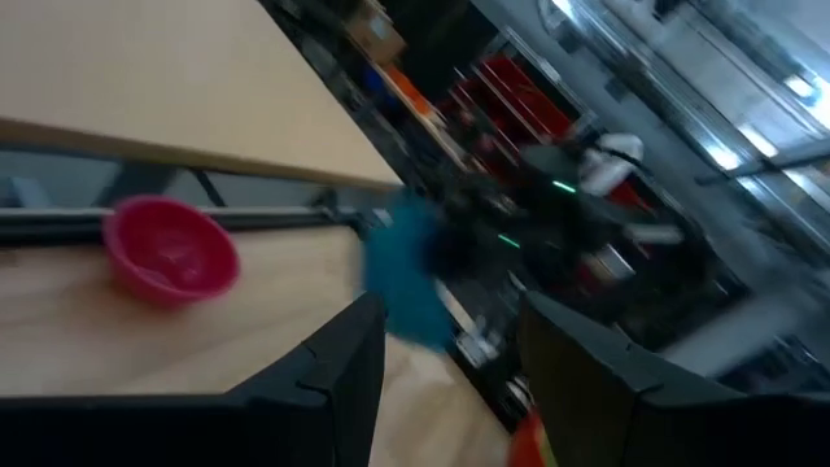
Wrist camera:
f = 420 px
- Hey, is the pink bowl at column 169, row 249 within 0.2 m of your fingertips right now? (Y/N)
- N.
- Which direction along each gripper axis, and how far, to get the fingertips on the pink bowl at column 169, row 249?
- Left 0.248 m, down 0.092 m and forward 0.272 m.
